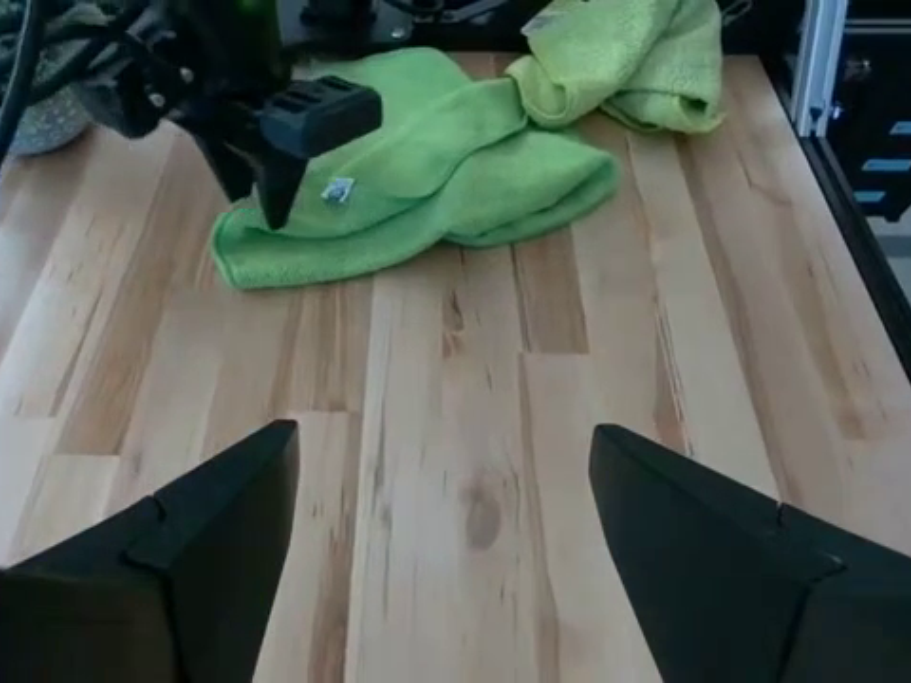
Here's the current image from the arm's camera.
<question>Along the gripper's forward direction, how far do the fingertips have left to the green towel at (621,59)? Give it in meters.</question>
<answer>About 0.391 m.</answer>
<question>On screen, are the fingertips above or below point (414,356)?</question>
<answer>Below.</answer>
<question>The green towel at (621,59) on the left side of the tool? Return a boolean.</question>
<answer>false</answer>
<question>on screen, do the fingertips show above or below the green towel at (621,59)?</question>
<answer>Below.</answer>
